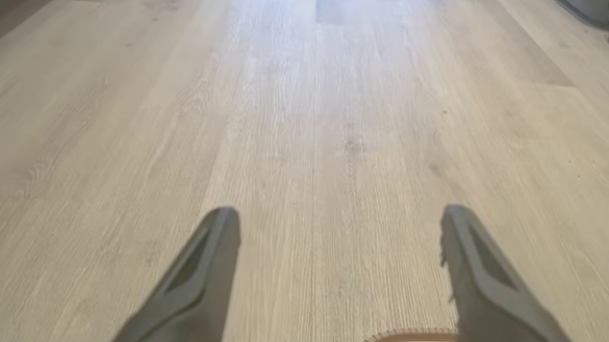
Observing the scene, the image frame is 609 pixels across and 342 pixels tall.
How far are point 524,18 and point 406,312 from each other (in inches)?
61.64

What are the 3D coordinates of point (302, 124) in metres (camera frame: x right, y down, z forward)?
(-0.006, -0.103, 1.120)

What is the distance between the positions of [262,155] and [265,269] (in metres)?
0.30

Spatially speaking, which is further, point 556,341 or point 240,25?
point 240,25

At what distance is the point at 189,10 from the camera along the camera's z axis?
1636mm

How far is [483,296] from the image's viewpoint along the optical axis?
0.279 ft

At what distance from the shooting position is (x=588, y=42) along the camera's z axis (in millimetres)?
1706

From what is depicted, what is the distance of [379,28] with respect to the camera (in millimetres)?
1656

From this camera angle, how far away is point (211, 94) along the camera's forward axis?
3.946 ft

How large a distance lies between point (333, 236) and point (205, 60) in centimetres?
71.6

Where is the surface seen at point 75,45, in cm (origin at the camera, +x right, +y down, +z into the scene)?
(-59.3, -32.8, 136.7)

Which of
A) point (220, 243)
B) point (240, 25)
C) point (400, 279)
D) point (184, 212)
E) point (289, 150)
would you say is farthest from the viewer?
point (240, 25)

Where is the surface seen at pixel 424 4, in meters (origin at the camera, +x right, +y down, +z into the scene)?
(0.456, -0.641, 1.907)

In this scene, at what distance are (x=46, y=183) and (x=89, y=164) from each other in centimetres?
7.9

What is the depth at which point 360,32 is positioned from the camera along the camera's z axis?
1609mm

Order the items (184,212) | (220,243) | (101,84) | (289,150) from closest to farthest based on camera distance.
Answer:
(220,243) → (184,212) → (289,150) → (101,84)

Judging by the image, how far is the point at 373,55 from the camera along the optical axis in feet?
4.79

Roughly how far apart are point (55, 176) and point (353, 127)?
23.06 inches

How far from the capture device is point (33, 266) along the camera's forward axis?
764 mm

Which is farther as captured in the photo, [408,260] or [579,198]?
[579,198]

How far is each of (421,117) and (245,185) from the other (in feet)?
1.56

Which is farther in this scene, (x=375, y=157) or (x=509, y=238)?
(x=375, y=157)

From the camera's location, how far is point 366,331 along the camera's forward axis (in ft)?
2.27
